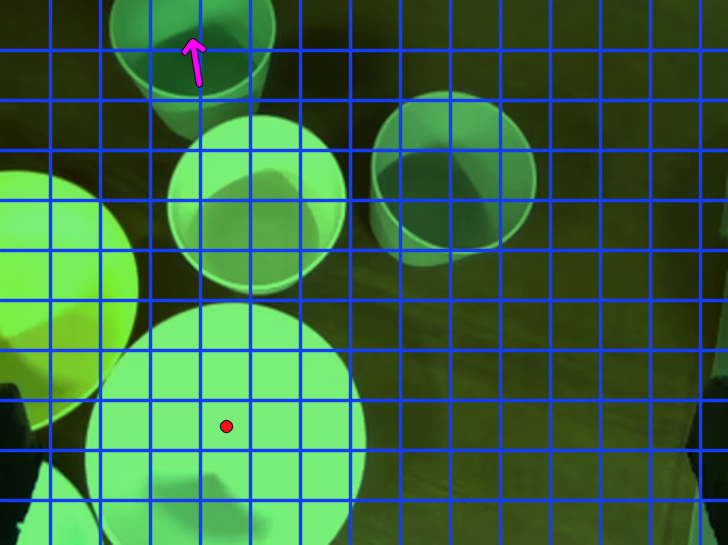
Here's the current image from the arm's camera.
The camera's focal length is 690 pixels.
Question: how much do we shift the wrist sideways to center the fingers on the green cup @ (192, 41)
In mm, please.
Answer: 100 mm to the left

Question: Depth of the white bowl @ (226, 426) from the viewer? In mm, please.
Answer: 341 mm

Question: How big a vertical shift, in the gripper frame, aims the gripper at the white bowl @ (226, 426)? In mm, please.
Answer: 190 mm down

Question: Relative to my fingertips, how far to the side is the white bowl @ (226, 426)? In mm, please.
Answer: 70 mm to the left

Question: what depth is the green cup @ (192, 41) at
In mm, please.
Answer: 388 mm

